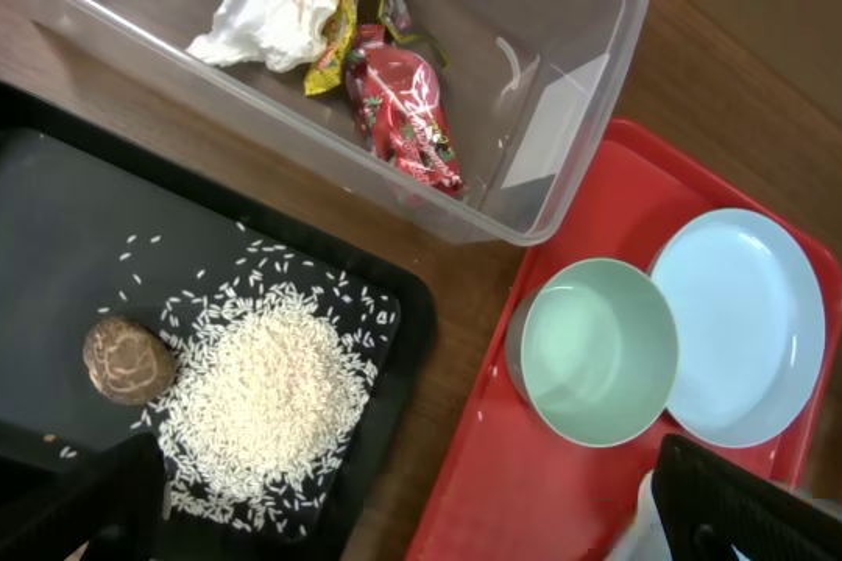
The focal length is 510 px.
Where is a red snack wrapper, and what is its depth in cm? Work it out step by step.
Location: (393, 88)
Edges: (358, 123), (438, 103)
Apparent size = sqrt((438 - 358)^2 + (123 - 103)^2) = 82 px
Physical size ≈ 5.1 cm
Distance = focal length * physical size / apparent size = 510 * 5.1 / 82 = 31.7 cm
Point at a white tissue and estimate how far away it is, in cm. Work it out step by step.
Location: (265, 30)
Edges: (203, 35), (321, 35)
Apparent size = 321 - 203 = 118 px
Physical size ≈ 6.6 cm
Distance = focal length * physical size / apparent size = 510 * 6.6 / 118 = 28.5 cm
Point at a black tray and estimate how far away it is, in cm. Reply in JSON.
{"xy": [19, 242], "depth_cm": 27.0}
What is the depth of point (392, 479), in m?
0.33
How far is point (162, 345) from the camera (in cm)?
27.3
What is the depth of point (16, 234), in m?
0.27
